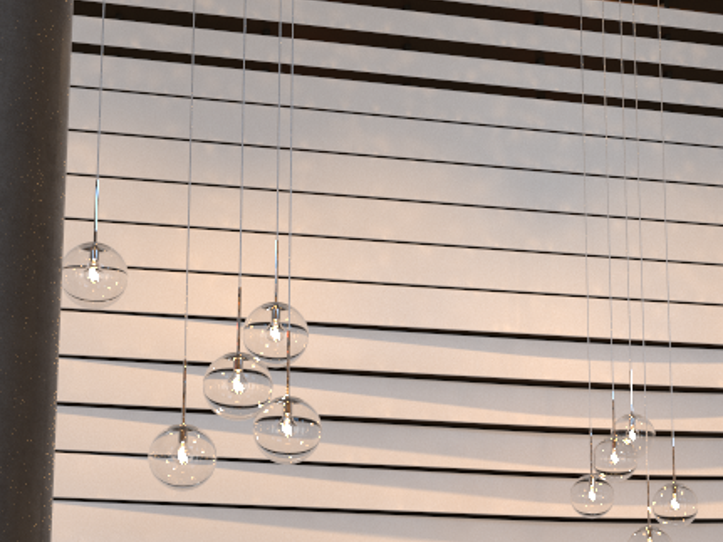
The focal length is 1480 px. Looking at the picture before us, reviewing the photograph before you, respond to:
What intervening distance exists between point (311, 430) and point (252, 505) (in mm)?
2359

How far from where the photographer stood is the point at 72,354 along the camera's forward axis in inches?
227

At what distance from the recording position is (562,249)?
623 centimetres

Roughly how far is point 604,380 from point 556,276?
48 centimetres

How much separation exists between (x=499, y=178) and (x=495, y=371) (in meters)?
0.82

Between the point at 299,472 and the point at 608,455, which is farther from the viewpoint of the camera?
the point at 299,472

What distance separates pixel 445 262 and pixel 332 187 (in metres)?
0.55

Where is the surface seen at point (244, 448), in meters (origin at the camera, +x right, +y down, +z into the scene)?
(-0.46, 0.70, 5.87)

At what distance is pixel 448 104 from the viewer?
20.7 ft

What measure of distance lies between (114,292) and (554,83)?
3.11 metres

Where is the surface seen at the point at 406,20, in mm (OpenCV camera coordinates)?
(199, -1042, 6389)

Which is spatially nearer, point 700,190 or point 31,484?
point 31,484

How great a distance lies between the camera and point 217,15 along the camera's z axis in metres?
6.26

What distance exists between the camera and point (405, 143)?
6.23m

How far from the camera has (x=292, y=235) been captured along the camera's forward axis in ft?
20.0

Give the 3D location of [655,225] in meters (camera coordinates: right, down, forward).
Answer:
(1.26, -0.20, 6.33)

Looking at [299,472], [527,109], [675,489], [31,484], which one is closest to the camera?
[31,484]

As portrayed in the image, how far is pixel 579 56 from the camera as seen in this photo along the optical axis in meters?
6.53

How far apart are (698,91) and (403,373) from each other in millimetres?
1866

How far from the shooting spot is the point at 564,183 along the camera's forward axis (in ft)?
20.7

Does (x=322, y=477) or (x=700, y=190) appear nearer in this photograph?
(x=322, y=477)

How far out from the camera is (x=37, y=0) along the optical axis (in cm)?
236

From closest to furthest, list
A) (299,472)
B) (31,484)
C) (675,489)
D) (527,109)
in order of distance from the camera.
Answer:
1. (31,484)
2. (675,489)
3. (299,472)
4. (527,109)
